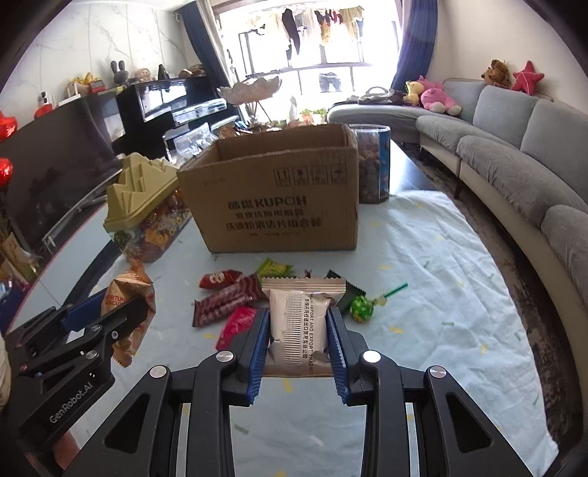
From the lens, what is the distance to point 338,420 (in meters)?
0.154

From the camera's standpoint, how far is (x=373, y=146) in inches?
13.33

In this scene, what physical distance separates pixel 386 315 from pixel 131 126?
2.088m

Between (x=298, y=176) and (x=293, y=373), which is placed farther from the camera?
(x=298, y=176)

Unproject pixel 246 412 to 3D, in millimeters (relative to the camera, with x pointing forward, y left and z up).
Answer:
(168, 47, -148)

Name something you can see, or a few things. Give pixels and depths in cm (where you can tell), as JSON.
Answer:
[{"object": "pale cloth", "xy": [422, 293], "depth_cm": 24.0}, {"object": "gold packet", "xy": [128, 293]}, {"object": "silver biscuit packet", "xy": [298, 330], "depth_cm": 10.3}, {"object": "tall clear jar", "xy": [373, 165]}, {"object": "green lollipop", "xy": [361, 308], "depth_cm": 21.9}]

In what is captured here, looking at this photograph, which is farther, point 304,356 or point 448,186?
point 448,186

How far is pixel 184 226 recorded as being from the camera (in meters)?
0.444

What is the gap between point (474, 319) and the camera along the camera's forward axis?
0.641ft

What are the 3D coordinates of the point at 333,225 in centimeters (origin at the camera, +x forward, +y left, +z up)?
(28.7, -4.7, 3.6)

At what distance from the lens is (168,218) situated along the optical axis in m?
0.397

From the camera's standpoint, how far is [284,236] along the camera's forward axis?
31.2 cm

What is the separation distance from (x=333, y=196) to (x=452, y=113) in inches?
85.93

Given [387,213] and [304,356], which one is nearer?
[304,356]

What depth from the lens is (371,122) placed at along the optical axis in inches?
61.66

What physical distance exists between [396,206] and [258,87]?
0.469 m

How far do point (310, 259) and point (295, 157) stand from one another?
0.464 ft

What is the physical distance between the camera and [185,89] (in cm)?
172.1
